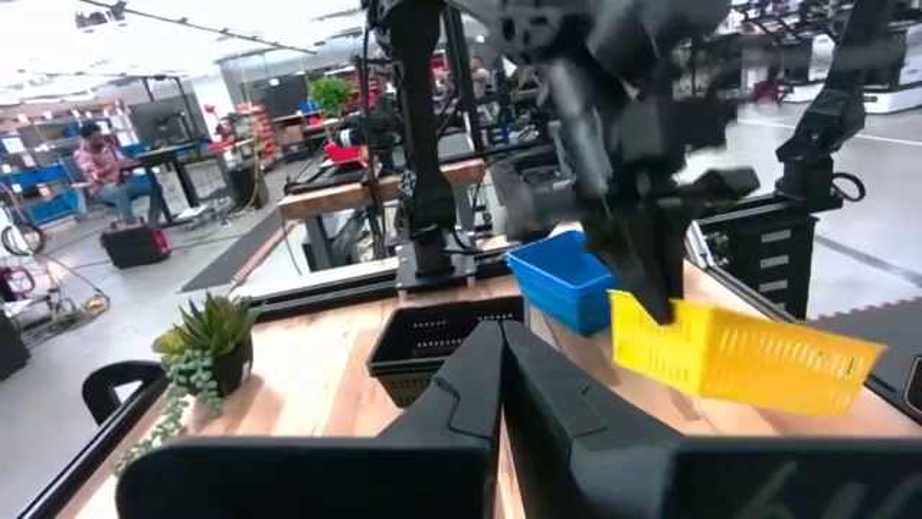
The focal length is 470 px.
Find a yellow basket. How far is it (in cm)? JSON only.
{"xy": [728, 355], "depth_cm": 27.8}
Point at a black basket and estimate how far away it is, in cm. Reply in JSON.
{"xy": [427, 330], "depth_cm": 54.0}
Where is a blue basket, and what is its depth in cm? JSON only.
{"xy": [565, 286], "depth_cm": 50.5}
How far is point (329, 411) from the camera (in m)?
0.492
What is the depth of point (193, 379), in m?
0.514
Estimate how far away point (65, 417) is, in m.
2.125
